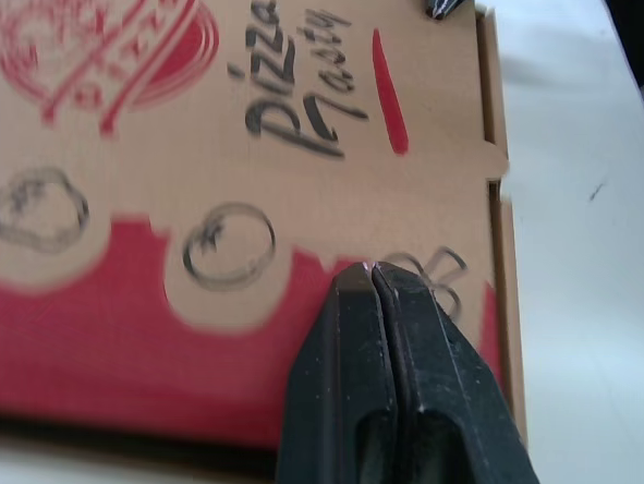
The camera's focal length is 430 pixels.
The point at <41, 134> and the point at <265, 330>: which of them is farther from the lens?
A: the point at <265, 330>
B: the point at <41, 134>

B

The point at <347, 281> and the point at <474, 184>: which of them is farther from the lens?
A: the point at <474, 184>
B: the point at <347, 281>

A

How far back from the lens is the point at <56, 84>?
A: 12.1 inches
B: 7.7 inches
C: 4.9 inches
D: 19.2 inches

C

Say the depth of the point at <58, 116>.
A: 9.1 inches
B: 4.7 inches
C: 17.9 inches
D: 35.2 inches

B

What distance is the point at <375, 69> from the camera at?
A: 2.9 inches
B: 1.5 inches
C: 0.8 inches
D: 5.3 inches

D

Give me the direct distance from the point at <41, 134> to the point at <56, 84>.

0.8 inches

